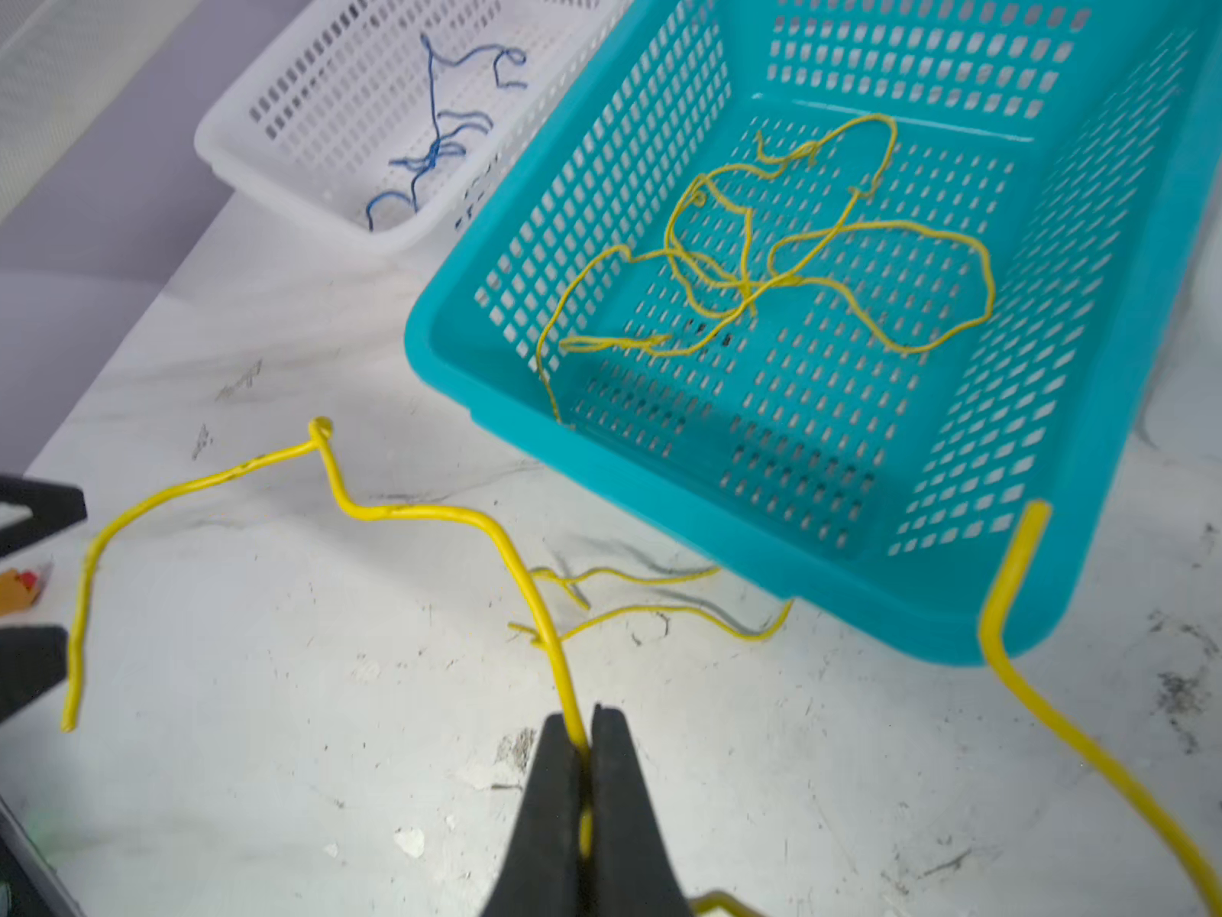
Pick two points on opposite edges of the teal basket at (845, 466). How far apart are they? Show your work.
Physical size ≈ 26.0 cm
Edges: (537, 135), (1154, 352)
Size in pixels = √((1154 - 537)² + (352 - 135)²) = 654 px
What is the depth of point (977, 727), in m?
0.217
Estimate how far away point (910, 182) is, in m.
0.322
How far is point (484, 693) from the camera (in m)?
0.275
